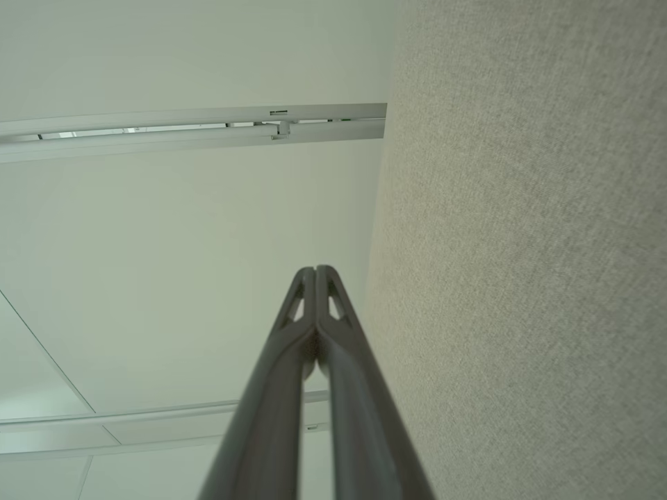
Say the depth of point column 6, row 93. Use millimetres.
It's about 534 mm away.
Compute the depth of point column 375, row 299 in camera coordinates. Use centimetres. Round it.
I'd say 48 cm.
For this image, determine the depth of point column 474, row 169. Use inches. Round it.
I'd estimate 9 in.
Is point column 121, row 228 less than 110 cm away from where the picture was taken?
yes
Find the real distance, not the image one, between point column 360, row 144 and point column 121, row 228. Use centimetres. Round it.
~55 cm
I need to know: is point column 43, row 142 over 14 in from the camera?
yes
